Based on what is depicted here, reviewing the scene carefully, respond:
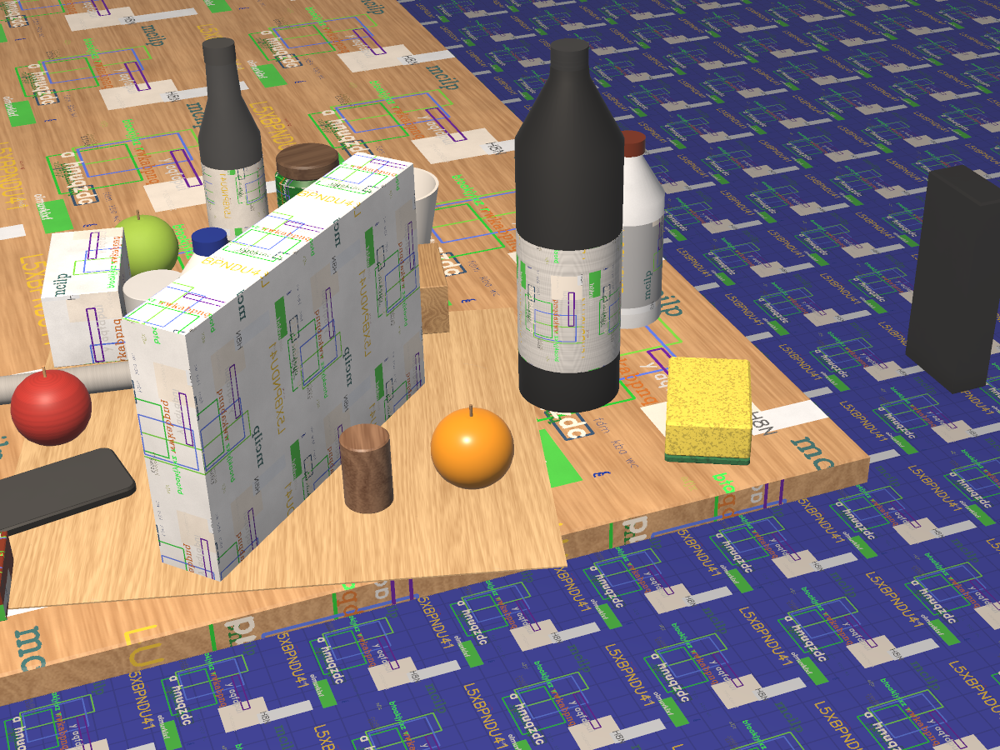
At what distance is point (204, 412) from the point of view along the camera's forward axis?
110.7 centimetres

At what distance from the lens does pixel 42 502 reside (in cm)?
125.2

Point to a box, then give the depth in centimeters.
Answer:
(86,297), 141.2 centimeters

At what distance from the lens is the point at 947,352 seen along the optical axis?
3.016 metres

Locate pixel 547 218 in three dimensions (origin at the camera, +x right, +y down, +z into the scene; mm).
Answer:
(37, -124, 1271)

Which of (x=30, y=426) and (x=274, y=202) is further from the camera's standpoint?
(x=274, y=202)

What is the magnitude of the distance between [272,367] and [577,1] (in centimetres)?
406.1

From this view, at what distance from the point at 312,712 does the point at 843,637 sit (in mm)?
815

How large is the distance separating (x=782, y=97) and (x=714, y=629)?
221.8 cm

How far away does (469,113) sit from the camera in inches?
76.22

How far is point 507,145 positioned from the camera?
185.2 centimetres

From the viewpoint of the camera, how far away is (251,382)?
1.152 metres

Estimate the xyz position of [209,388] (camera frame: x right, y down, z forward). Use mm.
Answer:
(-201, 10, 1106)

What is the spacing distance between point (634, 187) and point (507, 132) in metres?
0.494

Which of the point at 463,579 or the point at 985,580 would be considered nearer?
the point at 463,579

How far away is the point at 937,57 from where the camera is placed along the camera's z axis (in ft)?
14.933

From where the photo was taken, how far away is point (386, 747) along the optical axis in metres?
2.274

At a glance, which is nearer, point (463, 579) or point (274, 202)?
point (463, 579)
